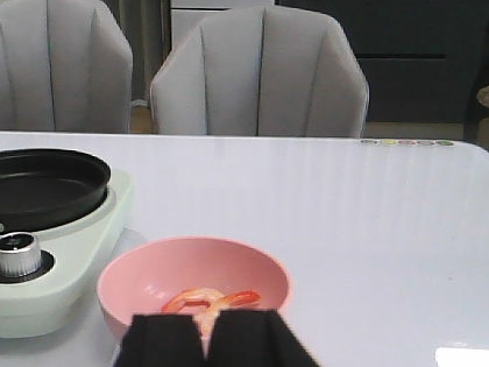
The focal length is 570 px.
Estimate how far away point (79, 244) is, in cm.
44.4
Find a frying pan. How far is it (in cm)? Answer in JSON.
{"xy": [34, 189], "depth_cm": 55.7}
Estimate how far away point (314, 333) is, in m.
0.439
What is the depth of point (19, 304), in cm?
37.7
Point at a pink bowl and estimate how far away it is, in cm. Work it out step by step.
Position in the image: (155, 270)
Edges: (99, 297), (280, 263)
Apparent size = sqrt((280 - 99)^2 + (297 - 263)^2) = 184 px
Physical size ≈ 13.3 cm
Distance = focal length * physical size / apparent size = 570 * 13.3 / 184 = 41.2 cm
